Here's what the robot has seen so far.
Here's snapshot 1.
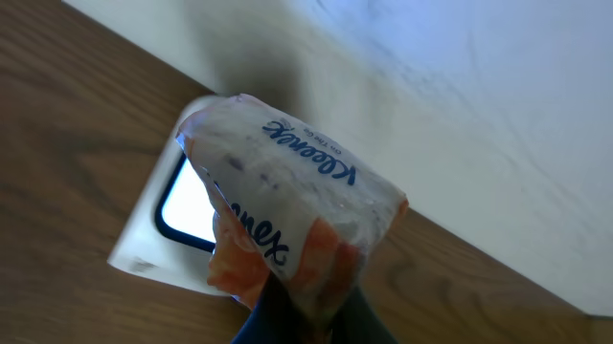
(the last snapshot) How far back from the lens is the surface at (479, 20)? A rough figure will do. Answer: About 0.17 m
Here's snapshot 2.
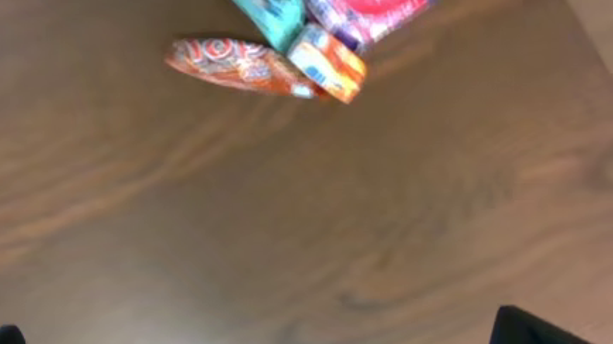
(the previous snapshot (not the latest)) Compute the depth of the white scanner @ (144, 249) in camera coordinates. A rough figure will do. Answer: About 0.17 m
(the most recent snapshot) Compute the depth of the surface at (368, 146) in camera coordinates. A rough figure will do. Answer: About 0.50 m
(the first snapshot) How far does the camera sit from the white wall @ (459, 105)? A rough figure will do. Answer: About 0.22 m
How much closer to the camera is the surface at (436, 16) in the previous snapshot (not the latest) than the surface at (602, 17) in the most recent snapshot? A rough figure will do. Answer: 0.39 m
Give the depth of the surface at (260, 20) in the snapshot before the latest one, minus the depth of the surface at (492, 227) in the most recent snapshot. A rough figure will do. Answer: -0.31 m
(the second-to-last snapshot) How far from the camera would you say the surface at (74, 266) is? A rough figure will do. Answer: About 0.20 m
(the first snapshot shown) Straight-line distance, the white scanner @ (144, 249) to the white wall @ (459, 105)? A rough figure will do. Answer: About 0.23 m
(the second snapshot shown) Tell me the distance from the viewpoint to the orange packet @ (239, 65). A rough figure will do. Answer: About 0.47 m
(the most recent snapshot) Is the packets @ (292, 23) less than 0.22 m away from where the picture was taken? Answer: No
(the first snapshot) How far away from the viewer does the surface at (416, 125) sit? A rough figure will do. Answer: About 0.25 m
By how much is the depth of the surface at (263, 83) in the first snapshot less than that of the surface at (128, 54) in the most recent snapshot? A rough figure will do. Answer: 0.21 m
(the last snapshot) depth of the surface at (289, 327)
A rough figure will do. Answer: About 0.45 m
